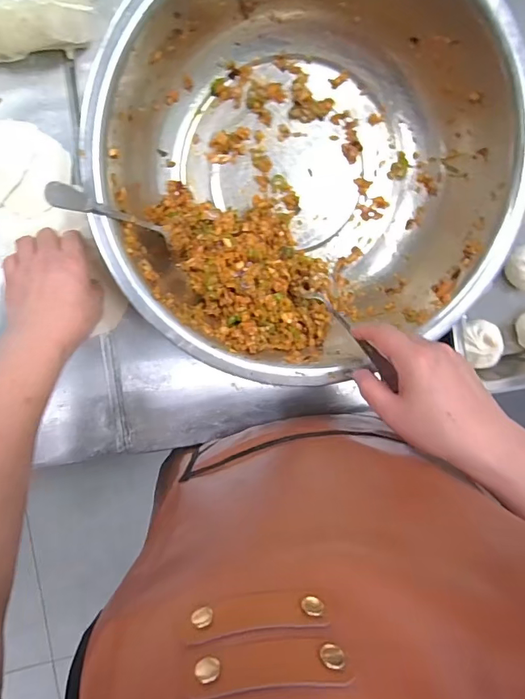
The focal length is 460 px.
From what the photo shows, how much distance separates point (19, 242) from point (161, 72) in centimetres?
20.4

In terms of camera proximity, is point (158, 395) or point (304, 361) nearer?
point (304, 361)

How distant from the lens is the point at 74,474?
1.32 m

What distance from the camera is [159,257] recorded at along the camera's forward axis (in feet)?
1.50

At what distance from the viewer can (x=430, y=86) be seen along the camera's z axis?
439 mm

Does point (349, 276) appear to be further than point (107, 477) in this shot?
No

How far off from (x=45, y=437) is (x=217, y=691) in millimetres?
376

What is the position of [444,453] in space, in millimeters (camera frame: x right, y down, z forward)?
(130, 74, 346)

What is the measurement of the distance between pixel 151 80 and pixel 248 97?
0.345 ft

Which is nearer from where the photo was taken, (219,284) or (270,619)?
(270,619)

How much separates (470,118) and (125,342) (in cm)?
40.5

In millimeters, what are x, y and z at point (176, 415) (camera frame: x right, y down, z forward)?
(-96, 71, 502)

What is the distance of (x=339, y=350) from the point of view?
455mm

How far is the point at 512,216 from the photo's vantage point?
420 mm

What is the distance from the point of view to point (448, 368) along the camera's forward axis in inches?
13.97

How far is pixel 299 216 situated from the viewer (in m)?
0.50

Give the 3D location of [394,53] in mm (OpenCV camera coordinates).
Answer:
(125, -285, 432)

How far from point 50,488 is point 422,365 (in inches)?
49.20

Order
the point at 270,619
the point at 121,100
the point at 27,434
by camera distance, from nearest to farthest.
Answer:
the point at 270,619 → the point at 27,434 → the point at 121,100

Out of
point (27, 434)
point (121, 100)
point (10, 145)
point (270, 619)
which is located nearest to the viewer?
point (270, 619)

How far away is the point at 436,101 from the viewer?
444 mm

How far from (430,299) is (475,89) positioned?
190mm

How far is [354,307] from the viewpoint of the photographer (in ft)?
1.66
